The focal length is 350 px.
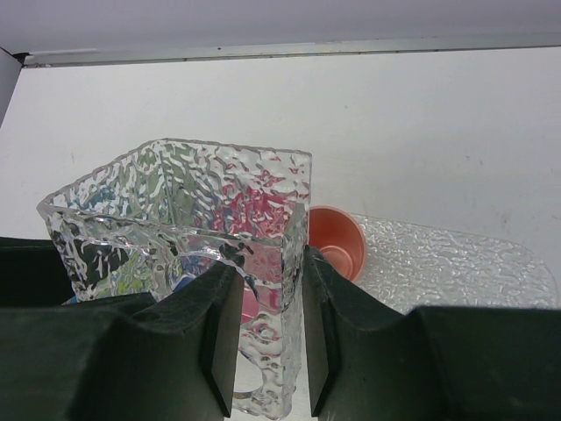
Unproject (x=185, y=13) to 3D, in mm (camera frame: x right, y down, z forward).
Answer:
(-152, -318, 556)

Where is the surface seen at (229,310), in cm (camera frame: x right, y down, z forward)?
(-1.3, 2.7, 9.2)

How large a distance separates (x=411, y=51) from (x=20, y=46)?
76.7cm

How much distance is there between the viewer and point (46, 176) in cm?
60.5

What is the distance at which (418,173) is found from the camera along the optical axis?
456mm

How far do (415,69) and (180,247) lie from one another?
487 mm

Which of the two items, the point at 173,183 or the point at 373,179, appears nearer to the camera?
the point at 173,183

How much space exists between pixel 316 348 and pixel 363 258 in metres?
0.239

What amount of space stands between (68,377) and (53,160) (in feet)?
2.319

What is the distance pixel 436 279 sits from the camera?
1.358 ft

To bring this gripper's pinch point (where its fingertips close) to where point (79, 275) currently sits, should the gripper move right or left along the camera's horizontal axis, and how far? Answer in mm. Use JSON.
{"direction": "left", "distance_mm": 83}

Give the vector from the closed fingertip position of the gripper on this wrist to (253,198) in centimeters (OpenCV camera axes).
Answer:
(-1.1, -2.5, 4.6)

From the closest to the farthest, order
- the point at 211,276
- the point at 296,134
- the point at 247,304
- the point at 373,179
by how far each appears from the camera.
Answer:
1. the point at 211,276
2. the point at 247,304
3. the point at 373,179
4. the point at 296,134

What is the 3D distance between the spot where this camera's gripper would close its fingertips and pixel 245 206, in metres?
0.056

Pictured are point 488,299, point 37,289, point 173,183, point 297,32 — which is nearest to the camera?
point 37,289

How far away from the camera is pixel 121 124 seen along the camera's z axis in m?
0.599

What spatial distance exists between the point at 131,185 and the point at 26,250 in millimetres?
53

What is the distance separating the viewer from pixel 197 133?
0.555 m

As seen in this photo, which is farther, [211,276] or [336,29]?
[336,29]

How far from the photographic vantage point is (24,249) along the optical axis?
0.151 meters

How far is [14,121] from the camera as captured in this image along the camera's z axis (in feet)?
2.182

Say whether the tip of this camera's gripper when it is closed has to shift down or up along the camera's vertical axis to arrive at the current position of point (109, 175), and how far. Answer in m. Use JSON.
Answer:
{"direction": "up", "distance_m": 0.035}

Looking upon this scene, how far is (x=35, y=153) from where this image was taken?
627 mm

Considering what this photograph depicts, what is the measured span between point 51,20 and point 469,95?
2.343 feet

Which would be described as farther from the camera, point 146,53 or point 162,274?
point 146,53

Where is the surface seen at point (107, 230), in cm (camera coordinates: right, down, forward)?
(-6.9, 0.8, 13.8)

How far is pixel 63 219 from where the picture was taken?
134 millimetres
